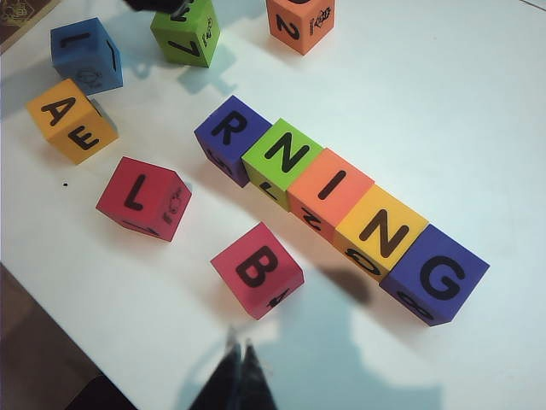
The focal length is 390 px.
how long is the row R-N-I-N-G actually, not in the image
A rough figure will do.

10 inches end to end.

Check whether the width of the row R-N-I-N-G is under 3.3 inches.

Yes.

